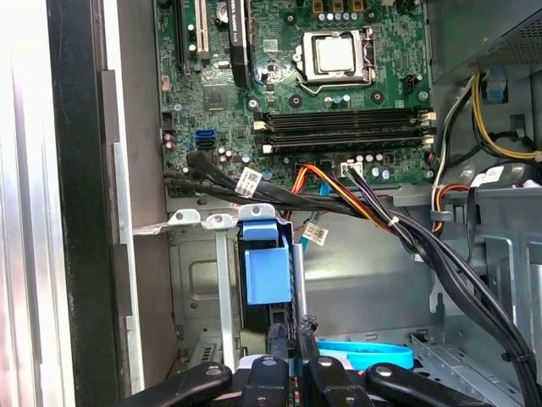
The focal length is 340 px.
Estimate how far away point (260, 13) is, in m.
0.30
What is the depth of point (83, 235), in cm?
13.9
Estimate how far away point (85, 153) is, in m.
0.14
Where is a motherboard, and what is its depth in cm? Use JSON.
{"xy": [275, 86], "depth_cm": 30.0}
